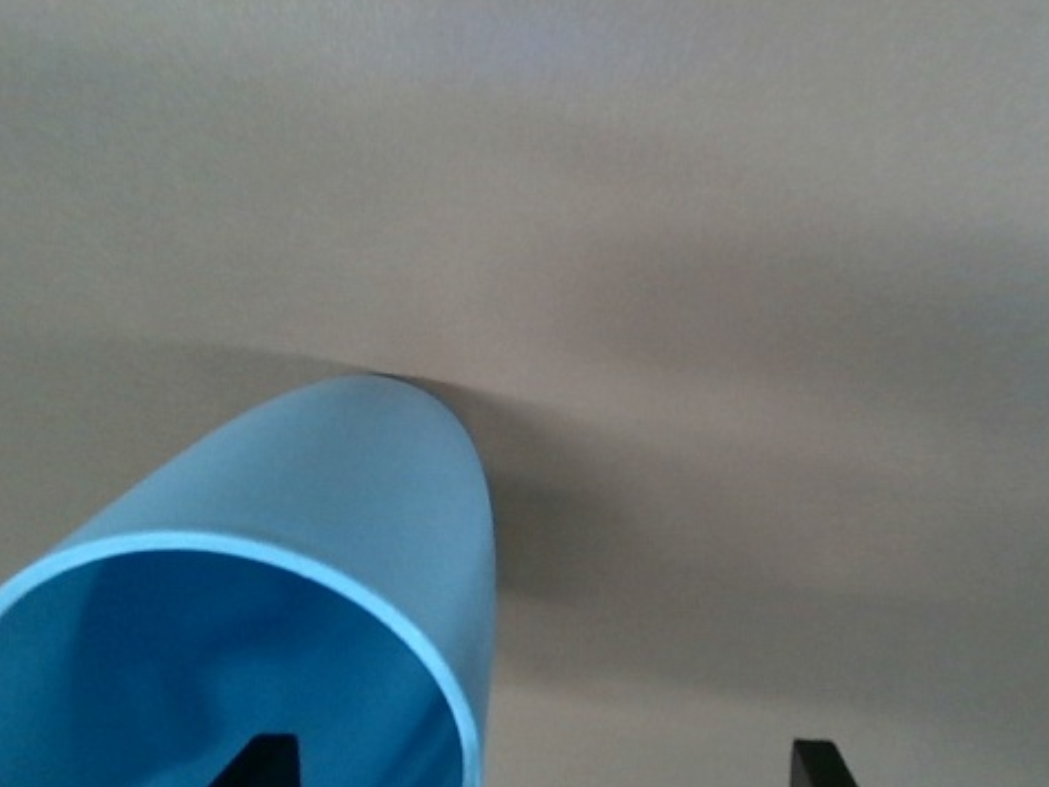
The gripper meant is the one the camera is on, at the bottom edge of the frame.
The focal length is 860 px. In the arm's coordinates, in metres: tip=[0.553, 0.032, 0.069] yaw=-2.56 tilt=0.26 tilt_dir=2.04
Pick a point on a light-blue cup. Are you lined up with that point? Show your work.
Light-blue cup: at (152, 656)
Where the gripper would land: (575, 566)
Offset right in the picture ≈ -0.081 m
Offset up in the picture ≈ 0.014 m (as if seen from straight overhead; perspective puts the point's pixel below the landing spot)
Picture right, in the arm's axes = (cos(yaw), sin(yaw)) = (cos(-2.56), sin(-2.56)) = (-0.836, -0.549)
Picture up, in the arm's axes = (-sin(yaw), cos(yaw)) = (0.549, -0.836)
Move = offset right × picture right + offset up × picture up = -0.081 × (-0.836, -0.549) + 0.014 × (0.549, -0.836) = (0.075, 0.033) m
Target = tip + move = (0.553, 0.032) + (0.075, 0.033) = (0.628, 0.065) m
Distance to move = √(0.075² + 0.033²) = 0.082 m
Lined up (within 0.02 m)? 0.082 ≥ 0.02, so no
